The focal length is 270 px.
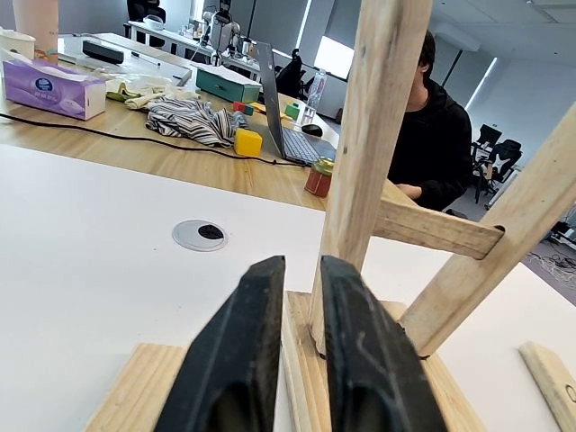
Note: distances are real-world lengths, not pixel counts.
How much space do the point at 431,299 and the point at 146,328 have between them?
228 millimetres

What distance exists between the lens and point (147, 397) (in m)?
0.153

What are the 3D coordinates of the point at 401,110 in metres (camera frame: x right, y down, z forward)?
(0.047, -0.058, 0.124)

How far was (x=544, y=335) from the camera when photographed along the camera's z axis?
39.3cm

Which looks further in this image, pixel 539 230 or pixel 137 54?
pixel 137 54

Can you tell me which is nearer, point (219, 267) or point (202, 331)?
point (202, 331)

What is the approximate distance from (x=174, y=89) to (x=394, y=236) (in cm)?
82.1

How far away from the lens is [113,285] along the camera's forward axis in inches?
8.90

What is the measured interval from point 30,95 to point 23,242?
0.422m

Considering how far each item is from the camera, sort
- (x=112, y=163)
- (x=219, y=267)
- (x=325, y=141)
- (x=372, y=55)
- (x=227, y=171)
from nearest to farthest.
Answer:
1. (x=372, y=55)
2. (x=219, y=267)
3. (x=112, y=163)
4. (x=227, y=171)
5. (x=325, y=141)

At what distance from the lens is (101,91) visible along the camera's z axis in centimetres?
53.2

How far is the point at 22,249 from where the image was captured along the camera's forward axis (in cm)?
22.4

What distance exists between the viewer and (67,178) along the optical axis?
0.318m

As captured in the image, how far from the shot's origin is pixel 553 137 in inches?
7.18

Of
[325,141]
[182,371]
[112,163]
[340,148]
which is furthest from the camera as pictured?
[325,141]

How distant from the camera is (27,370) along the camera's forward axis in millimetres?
159

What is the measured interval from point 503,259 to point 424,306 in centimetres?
7.0

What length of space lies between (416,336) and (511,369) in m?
0.171

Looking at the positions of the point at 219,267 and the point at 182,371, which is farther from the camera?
the point at 219,267

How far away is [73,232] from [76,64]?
763 mm

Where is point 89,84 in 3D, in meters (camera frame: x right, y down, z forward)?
(-0.373, -0.276, 0.489)

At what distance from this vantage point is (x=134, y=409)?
0.481 ft

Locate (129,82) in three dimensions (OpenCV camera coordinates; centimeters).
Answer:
(-43.2, -40.0, 70.3)
